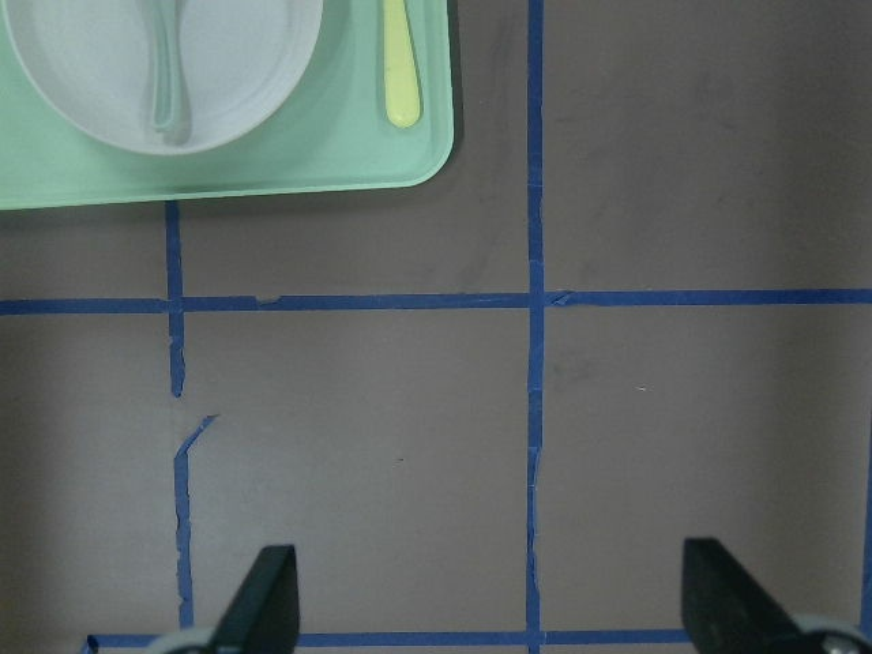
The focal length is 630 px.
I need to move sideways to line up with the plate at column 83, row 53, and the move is 24.5 centimeters to the left.
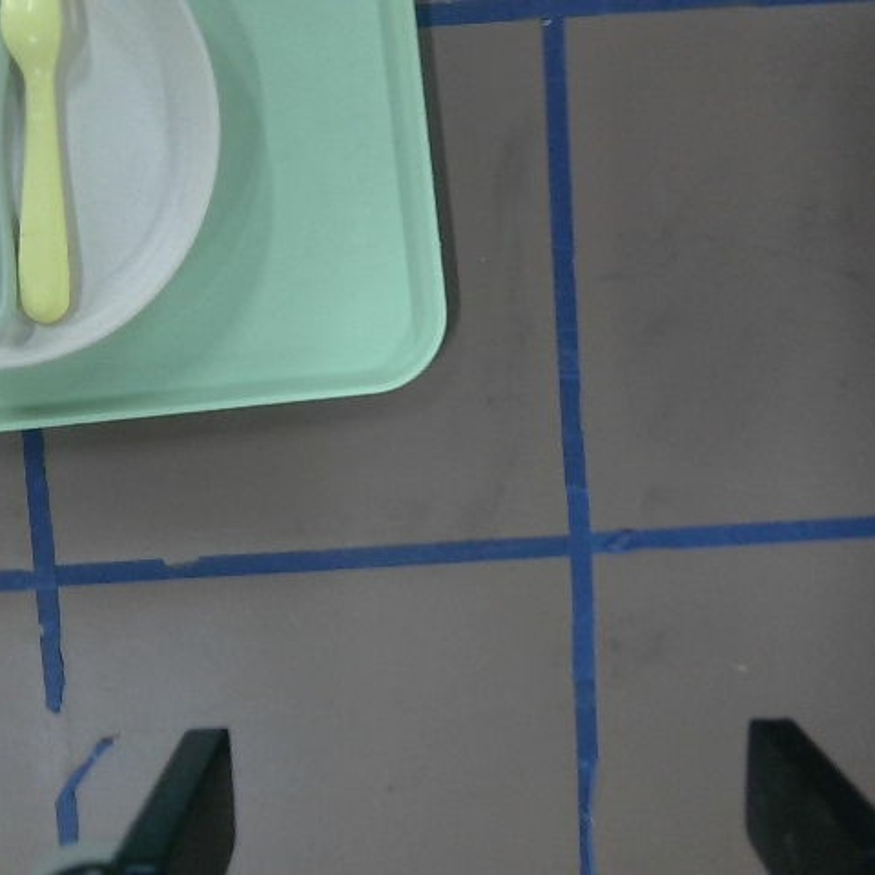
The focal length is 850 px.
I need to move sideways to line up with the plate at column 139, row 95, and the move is 13.6 centimeters to the left.
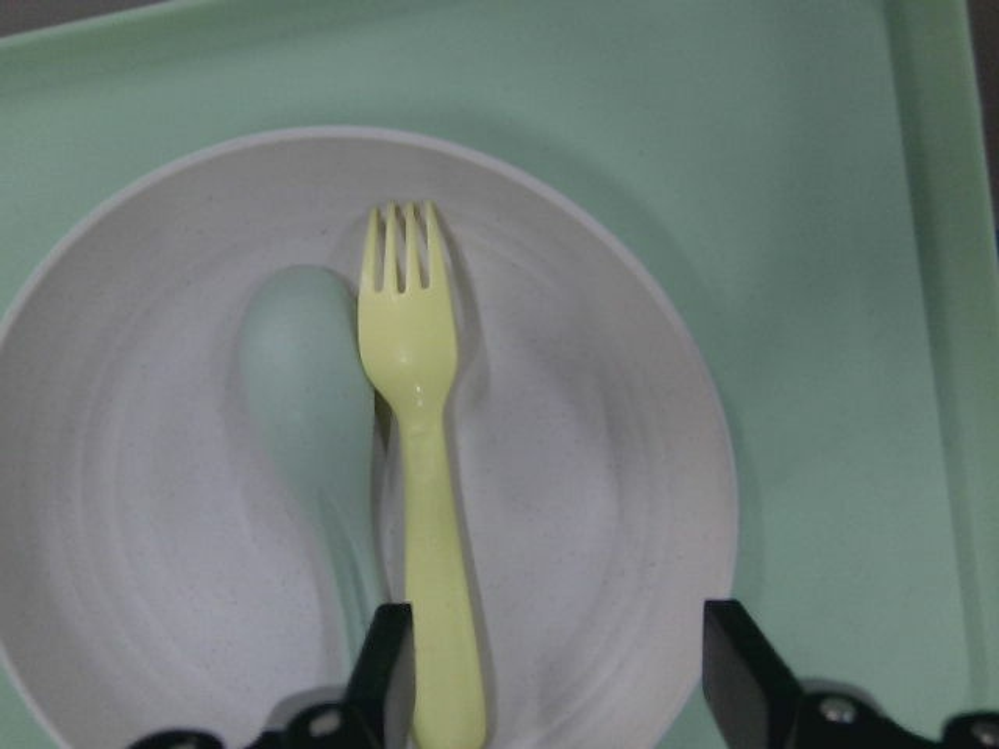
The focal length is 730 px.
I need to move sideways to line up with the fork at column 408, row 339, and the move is 3.7 centimeters to the left.
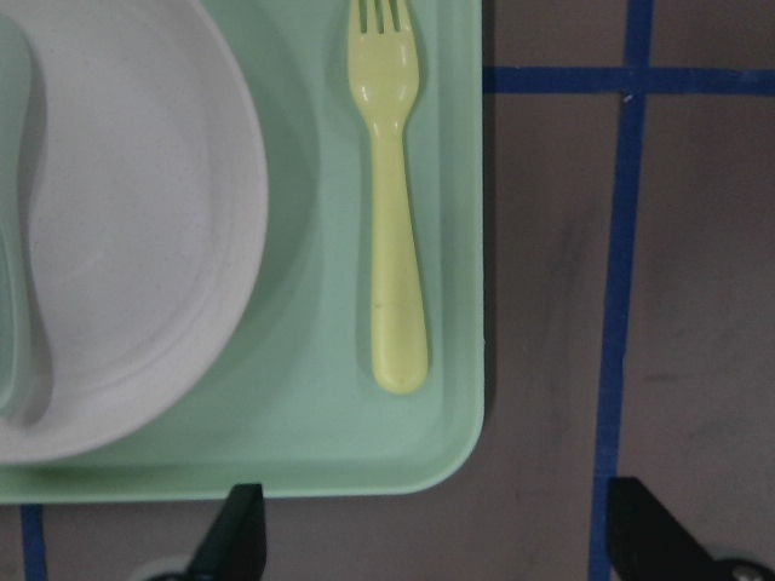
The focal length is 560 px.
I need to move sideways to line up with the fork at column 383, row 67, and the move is 1.5 centimeters to the left.
